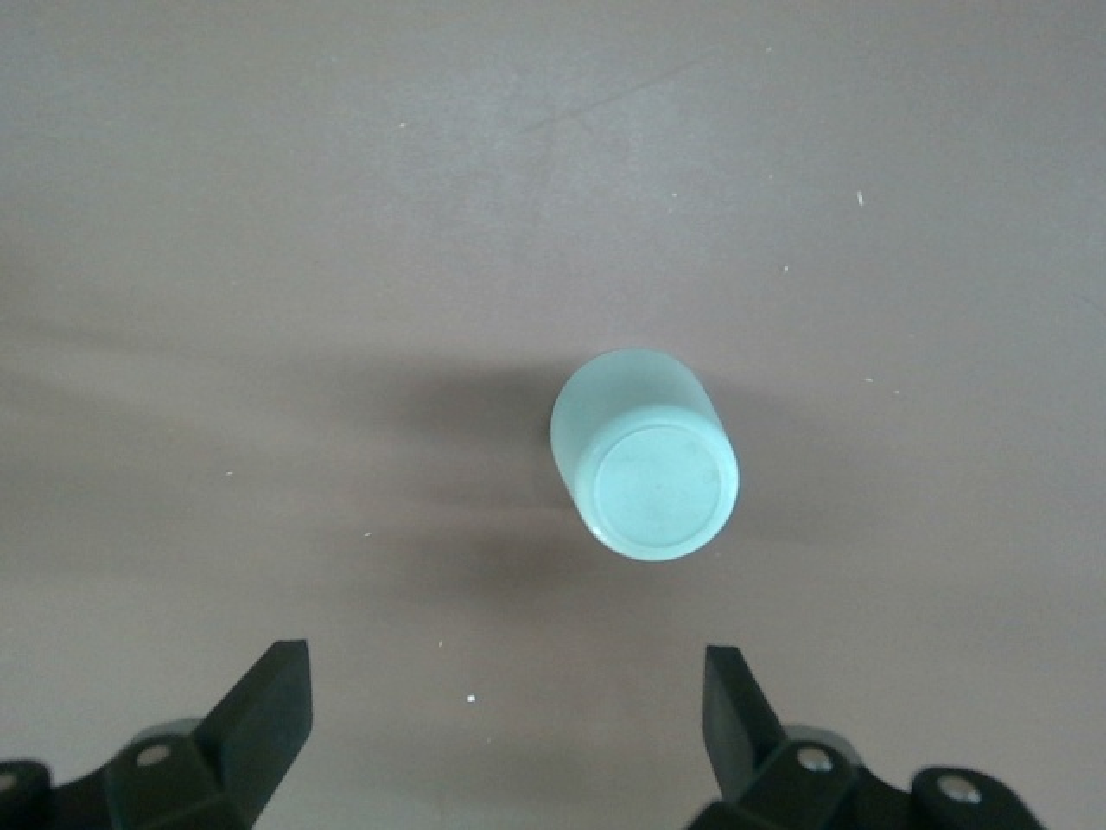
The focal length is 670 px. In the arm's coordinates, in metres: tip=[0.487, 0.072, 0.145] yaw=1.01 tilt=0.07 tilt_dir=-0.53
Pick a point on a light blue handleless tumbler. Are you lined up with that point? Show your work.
Light blue handleless tumbler: at (643, 453)
Going straight down, the gripper lands at: (530, 485)
Gap right in the image ~ 0.041 m
Gap up in the image ~ 0.034 m
Image right, in the arm's axes = (cos(yaw), sin(yaw)) = (cos(1.01), sin(1.01)) = (0.532, 0.847)
Image up, in the arm's axes = (-sin(yaw), cos(yaw)) = (-0.847, 0.532)
Move = gap right * image right + gap up * image up = 0.041 * (0.532, 0.847) + 0.034 * (-0.847, 0.532) = (-0.007, 0.053) m
Goal = tip + move = (0.487, 0.072) + (-0.007, 0.053) = (0.480, 0.125) m
Distance to move = sqrt((-0.007)**2 + 0.053**2) = 0.053 m
Lined up (within 0.02 m)? 0.053 >= 0.02, so no
